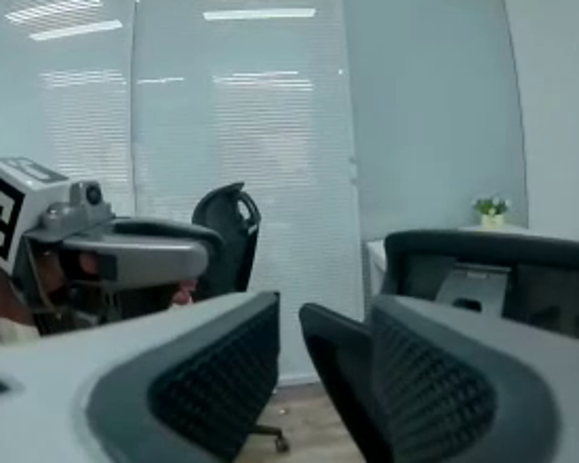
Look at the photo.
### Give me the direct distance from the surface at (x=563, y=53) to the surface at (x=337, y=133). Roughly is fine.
148 centimetres

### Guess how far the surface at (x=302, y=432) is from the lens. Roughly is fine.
143 centimetres

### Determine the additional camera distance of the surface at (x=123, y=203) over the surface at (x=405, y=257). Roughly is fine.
112 centimetres

